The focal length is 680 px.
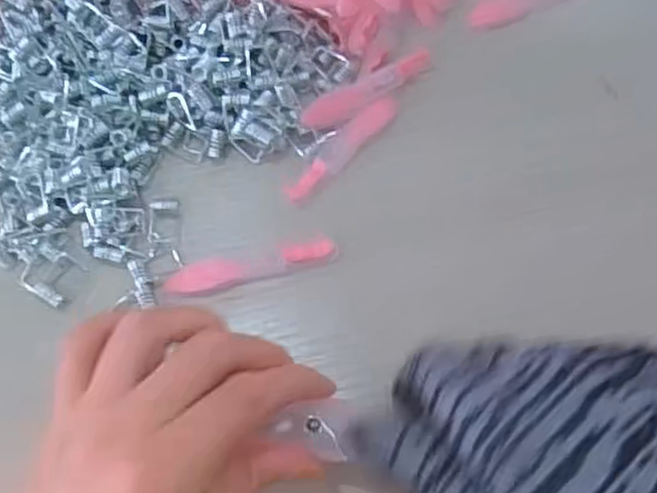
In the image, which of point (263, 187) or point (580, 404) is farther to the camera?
point (263, 187)

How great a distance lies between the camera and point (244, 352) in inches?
9.79

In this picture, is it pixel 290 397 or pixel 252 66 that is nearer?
pixel 290 397

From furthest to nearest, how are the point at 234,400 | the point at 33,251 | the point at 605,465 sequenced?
the point at 33,251 → the point at 234,400 → the point at 605,465

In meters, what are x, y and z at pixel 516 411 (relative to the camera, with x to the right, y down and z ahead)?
(0.059, 0.051, 0.210)

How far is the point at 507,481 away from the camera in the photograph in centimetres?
20.9

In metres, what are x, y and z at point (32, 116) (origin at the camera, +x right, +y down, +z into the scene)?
(-0.145, -0.063, 0.339)

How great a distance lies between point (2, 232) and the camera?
0.325 metres

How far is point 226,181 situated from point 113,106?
0.216 feet

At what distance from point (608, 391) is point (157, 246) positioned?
0.678ft

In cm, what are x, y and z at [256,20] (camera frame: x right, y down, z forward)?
(-3.6, -11.5, 34.7)

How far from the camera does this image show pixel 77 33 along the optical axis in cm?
34.8

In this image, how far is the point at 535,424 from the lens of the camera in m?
0.208

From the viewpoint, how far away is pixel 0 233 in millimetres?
325

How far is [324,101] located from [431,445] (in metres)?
0.180

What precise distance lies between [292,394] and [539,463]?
8.5 cm

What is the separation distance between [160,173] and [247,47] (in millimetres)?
76

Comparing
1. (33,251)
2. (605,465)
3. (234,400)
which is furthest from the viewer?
(33,251)

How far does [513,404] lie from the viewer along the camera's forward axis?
0.692ft

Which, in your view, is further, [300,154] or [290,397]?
[300,154]

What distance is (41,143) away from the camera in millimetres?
335

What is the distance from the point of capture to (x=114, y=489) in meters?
0.211

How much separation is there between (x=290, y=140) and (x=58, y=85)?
118mm
